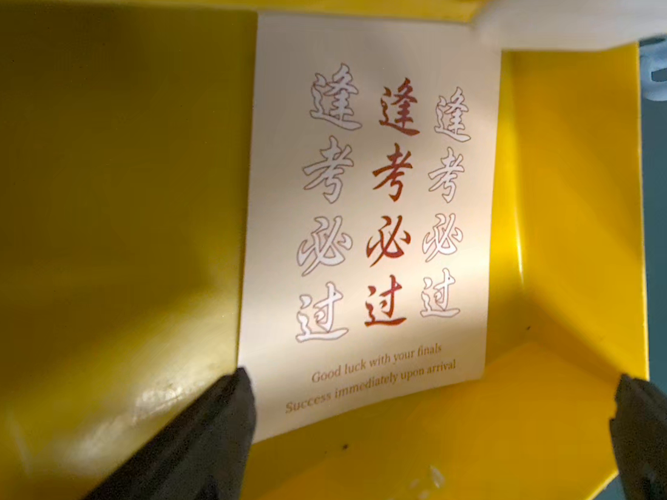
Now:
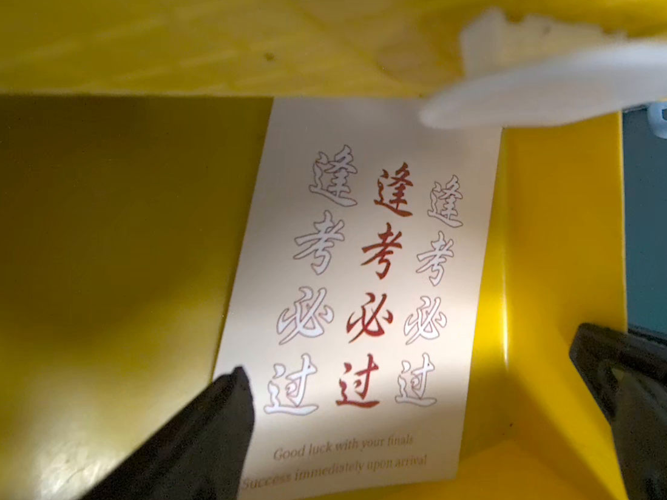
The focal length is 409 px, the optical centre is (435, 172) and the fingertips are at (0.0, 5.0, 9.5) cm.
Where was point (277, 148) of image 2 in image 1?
[269, 72]
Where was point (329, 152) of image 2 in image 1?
[326, 72]
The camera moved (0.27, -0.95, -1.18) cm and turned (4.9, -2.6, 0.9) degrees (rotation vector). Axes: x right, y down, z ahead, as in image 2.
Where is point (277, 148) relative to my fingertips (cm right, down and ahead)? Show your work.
Match in image 1: (269, 72)
Lens distortion: small, but non-square pixels can throw off triangulation
Depth ≈ 12.7 cm
Right of the camera = (x - centre x) * depth / focal length = (277 - 435) * 12.7 / 409 = -4.9 cm
Down from the camera = (y - centre y) * depth / focal length = (148 - 172) * 12.7 / 409 = -0.7 cm
Offset = (right, down, depth) - fingertips = (-4.9, -0.7, 12.7) - (0.0, 5.0, 9.5) = (-4.9, -5.7, 3.2) cm
Between the fingers? no
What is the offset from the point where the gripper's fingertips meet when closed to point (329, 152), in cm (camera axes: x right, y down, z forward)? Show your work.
Match in image 1: (326, 72)
Lens distortion: small, but non-square pixels can throw off triangulation
Depth ≈ 13.4 cm
Right of the camera = (x - centre x) * depth / focal length = (329 - 435) * 13.4 / 409 = -3.5 cm
Down from the camera = (y - centre y) * depth / focal length = (152 - 172) * 13.4 / 409 = -0.7 cm
Offset = (right, down, depth) - fingertips = (-3.5, -0.7, 13.4) - (0.0, 5.0, 9.5) = (-3.5, -5.7, 3.9) cm
Between the fingers? no
